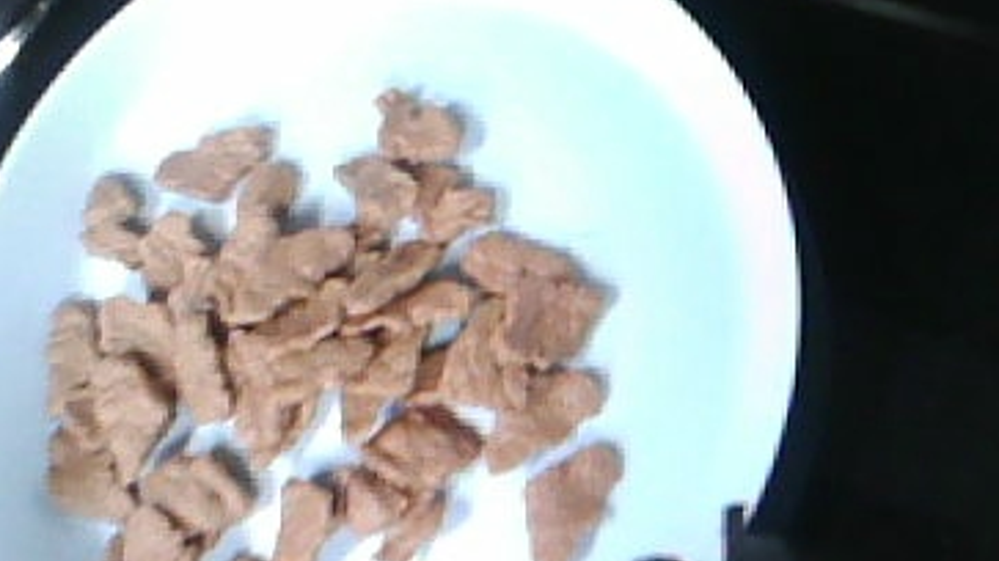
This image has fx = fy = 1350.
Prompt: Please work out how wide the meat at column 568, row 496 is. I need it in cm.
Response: 1.6 centimeters

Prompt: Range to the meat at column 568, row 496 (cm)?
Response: 27.4 centimeters

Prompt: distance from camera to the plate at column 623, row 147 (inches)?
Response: 11.2 inches

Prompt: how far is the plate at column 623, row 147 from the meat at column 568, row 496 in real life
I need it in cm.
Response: 7.3 centimeters

